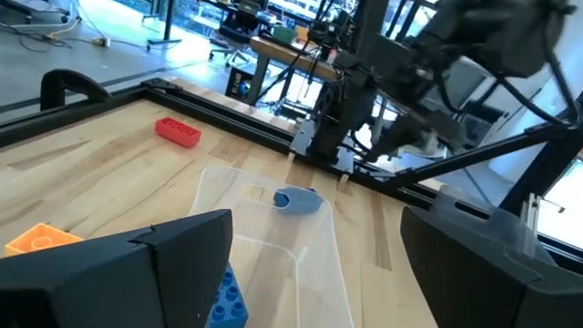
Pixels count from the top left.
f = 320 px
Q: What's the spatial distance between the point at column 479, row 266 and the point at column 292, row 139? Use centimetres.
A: approx. 58.4 centimetres
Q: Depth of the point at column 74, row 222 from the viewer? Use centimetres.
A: approx. 31.0 centimetres
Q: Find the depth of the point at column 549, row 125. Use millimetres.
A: approx. 525 millimetres
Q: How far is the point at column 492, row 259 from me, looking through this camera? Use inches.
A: approx. 2.7 inches
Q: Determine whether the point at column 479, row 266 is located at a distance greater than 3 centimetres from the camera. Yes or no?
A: yes
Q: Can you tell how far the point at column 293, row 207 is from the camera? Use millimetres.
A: approx. 445 millimetres
